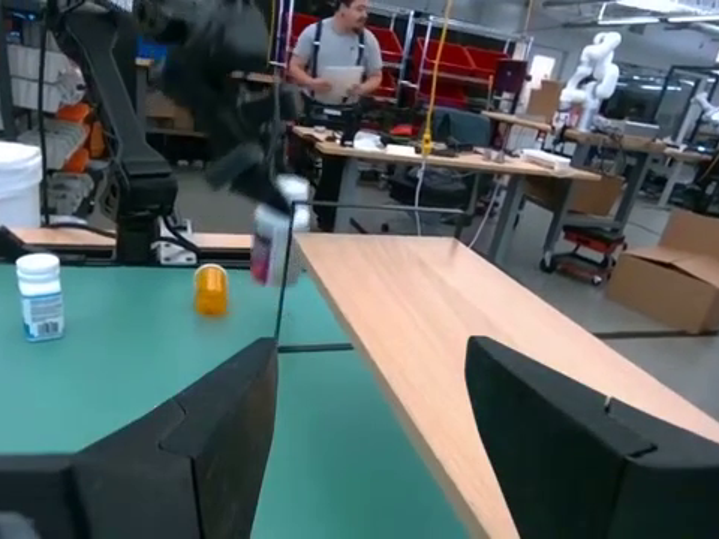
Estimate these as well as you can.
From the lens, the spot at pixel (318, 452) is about 0.43 m away.
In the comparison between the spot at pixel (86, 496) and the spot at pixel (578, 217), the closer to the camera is the spot at pixel (86, 496).
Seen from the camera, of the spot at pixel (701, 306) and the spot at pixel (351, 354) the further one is the spot at pixel (701, 306).
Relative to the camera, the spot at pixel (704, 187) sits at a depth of 4.51 m.
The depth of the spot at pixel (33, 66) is 2.18 m.
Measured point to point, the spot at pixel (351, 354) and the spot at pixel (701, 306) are 3.17 m apart.
